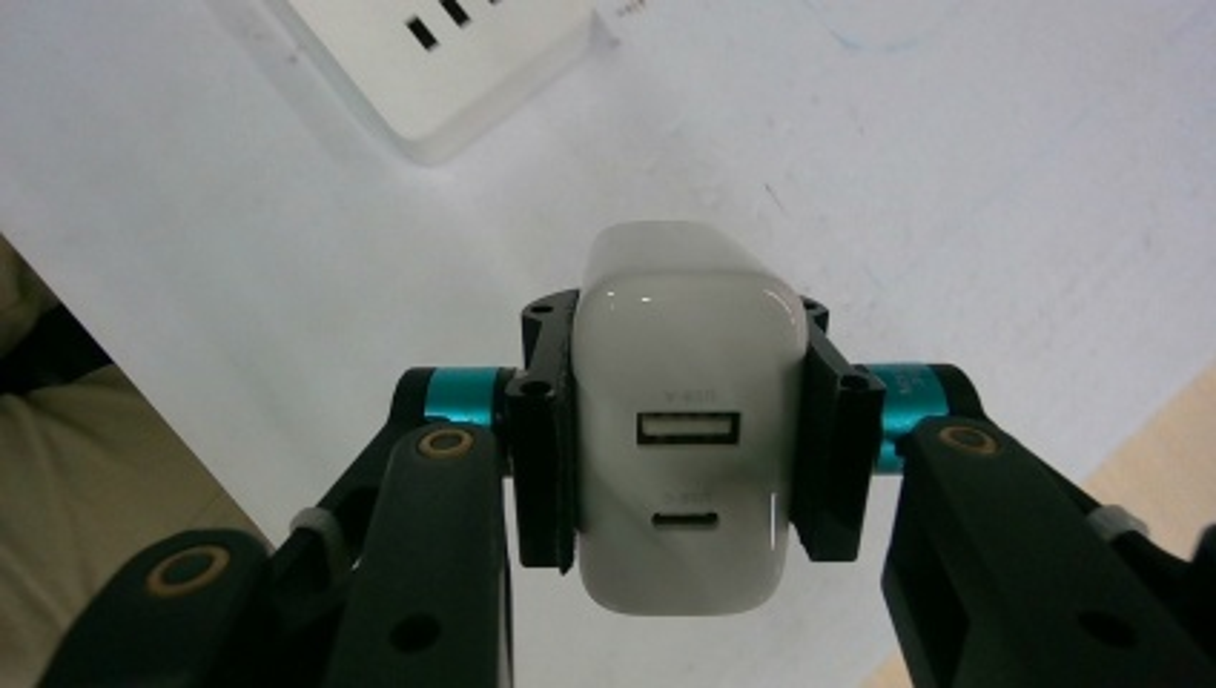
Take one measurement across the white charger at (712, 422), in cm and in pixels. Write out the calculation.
Actual size ≈ 3.2 cm
Edge pixels: (576, 410), (796, 430)
Apparent size = √((796 - 576)² + (430 - 410)²) = 221 px
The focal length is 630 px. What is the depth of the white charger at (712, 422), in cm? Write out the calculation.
Distance = focal length · actual size / apparent size = 630 · 3.2 / 221 = 9.1 cm
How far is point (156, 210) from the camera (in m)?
0.229
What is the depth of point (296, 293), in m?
0.234
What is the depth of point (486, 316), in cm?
24.1
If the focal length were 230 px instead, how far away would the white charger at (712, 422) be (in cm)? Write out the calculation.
Distance = focal length · actual size / apparent size = 230 · 3.2 / 221 = 3.3 cm
